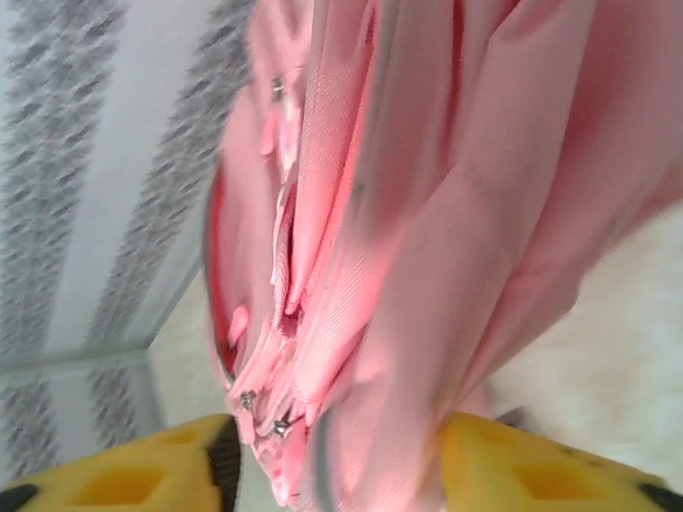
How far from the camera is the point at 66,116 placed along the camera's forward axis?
405 mm

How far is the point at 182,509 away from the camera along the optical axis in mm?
64

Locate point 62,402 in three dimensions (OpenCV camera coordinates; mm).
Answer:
(-501, 262, 803)

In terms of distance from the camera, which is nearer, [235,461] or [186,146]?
[235,461]

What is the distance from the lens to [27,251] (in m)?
0.547

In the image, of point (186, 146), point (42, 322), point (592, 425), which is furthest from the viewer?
point (42, 322)

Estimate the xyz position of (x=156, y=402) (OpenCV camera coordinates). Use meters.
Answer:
(-0.359, 0.284, 0.875)

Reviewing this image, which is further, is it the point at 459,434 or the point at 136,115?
the point at 136,115

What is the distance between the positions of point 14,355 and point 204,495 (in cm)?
88.9

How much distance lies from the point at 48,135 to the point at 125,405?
610 mm

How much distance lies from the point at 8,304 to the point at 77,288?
8.9 centimetres

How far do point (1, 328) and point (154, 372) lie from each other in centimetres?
27.0

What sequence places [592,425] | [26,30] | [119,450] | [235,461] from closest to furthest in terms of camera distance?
1. [119,450]
2. [235,461]
3. [592,425]
4. [26,30]

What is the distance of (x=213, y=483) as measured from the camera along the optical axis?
0.079 m

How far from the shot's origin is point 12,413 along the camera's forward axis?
75.4 cm

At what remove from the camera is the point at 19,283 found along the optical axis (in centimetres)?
59.8

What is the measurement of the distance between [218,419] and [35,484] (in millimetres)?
30

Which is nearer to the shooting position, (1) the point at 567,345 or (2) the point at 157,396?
(1) the point at 567,345

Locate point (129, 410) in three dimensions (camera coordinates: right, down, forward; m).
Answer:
(-0.403, 0.293, 0.855)

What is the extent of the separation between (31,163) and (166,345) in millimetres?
440

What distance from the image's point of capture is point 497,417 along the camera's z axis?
1.007 ft

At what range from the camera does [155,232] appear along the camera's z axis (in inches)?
23.98

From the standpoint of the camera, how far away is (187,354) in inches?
28.47
